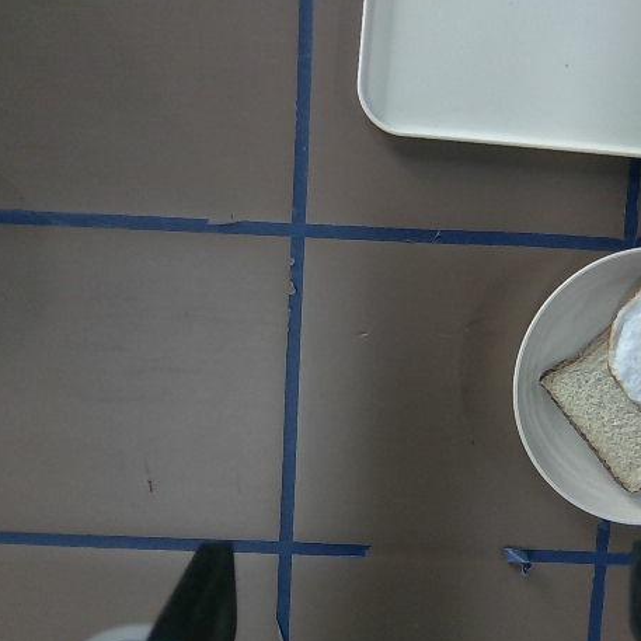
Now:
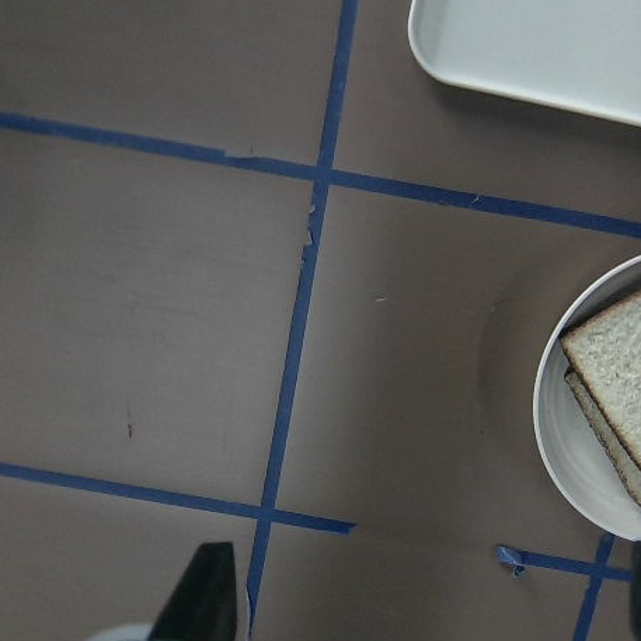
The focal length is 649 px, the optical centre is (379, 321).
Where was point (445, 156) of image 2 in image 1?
[405, 199]
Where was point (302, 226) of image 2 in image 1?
[285, 278]
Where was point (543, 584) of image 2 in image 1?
[551, 578]
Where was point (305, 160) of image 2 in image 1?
[280, 219]
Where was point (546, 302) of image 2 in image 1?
[514, 317]
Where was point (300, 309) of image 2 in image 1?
[293, 352]
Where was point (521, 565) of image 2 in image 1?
[528, 563]
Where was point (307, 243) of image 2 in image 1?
[292, 293]
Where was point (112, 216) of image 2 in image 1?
[113, 291]
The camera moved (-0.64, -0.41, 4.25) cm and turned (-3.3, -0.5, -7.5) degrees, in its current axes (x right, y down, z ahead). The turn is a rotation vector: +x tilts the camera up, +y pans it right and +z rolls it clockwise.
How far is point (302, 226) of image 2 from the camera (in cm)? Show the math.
Same point in image 1: (285, 278)
Lens distortion: small
Corrected for the turn = (285, 278) rotated by (3.3, 0.5, 7.5) degrees = (299, 229)
Parallax in x = 299 - 302 = -3 px, too small to triangulate
Depth ≈ 43.1 cm
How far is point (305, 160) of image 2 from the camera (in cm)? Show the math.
Same point in image 1: (280, 219)
Lens distortion: small
Corrected for the turn = (280, 219) rotated by (3.3, 0.5, 7.5) degrees = (301, 169)
Parallax in y = 169 - 160 = 9 px, too small to triangulate
Depth ≈ 42.4 cm
